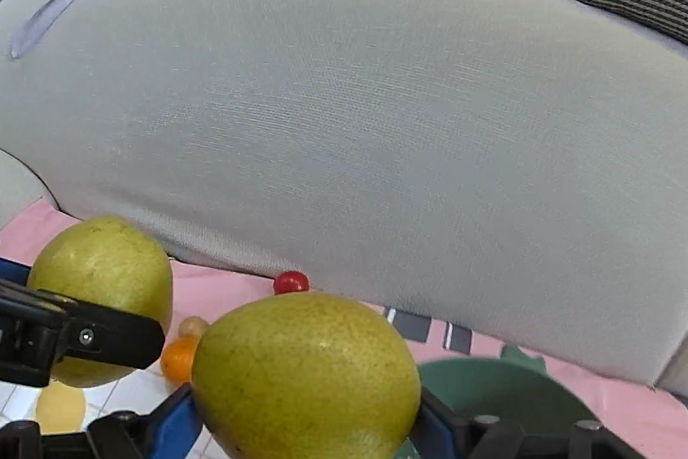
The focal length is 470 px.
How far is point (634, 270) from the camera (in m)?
0.330
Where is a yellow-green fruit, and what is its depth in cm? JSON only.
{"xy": [304, 386], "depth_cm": 10.6}
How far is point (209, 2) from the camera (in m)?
0.371
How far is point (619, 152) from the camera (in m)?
0.303
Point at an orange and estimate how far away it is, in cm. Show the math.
Location: (179, 355)
Endpoints: (172, 384), (181, 337)
Apparent size = sqrt((181 - 172)**2 + (384 - 337)**2) = 48 px
Real size ~ 3.7 cm
Distance = focal length * real size / apparent size = 470 * 3.7 / 48 = 36.2 cm
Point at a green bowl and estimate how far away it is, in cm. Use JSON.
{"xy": [513, 386], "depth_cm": 27.6}
